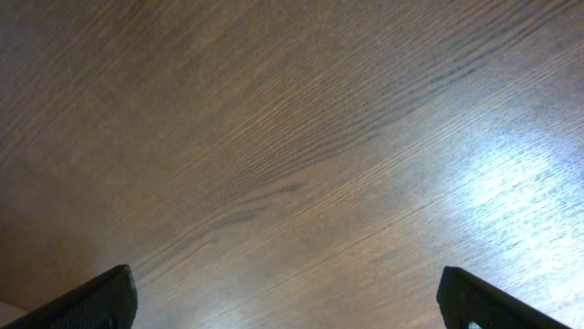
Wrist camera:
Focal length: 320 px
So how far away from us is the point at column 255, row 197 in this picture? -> 28.0 cm
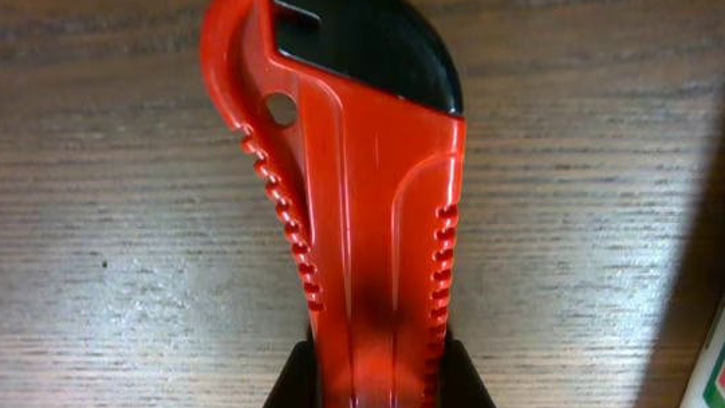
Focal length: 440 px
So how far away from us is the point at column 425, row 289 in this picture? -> 7.5 cm
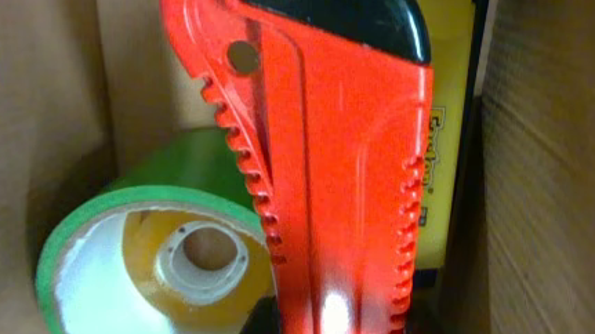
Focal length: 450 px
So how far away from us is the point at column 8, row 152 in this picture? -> 13.0 cm
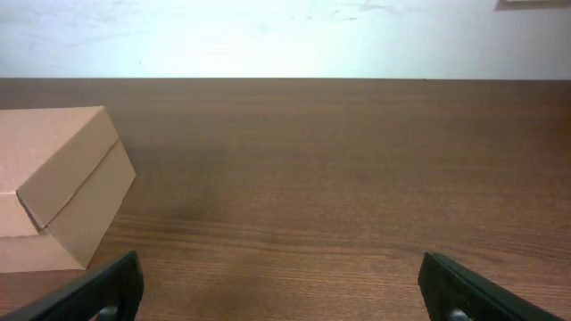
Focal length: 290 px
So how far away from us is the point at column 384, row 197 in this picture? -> 33.0 cm
